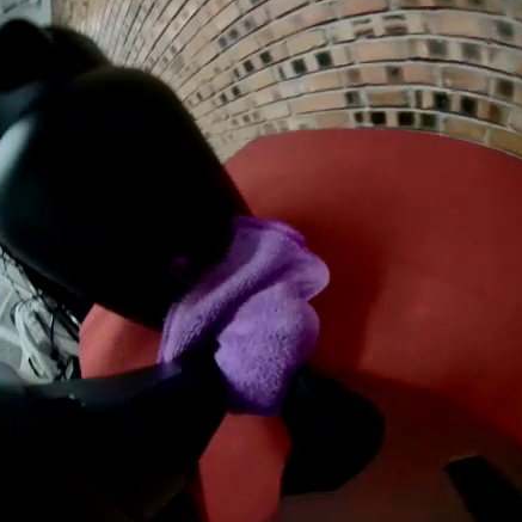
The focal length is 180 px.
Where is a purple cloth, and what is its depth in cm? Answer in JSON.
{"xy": [256, 306], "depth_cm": 8.6}
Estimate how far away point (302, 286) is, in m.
0.10
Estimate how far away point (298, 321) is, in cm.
8.0
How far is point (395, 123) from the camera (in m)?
0.35
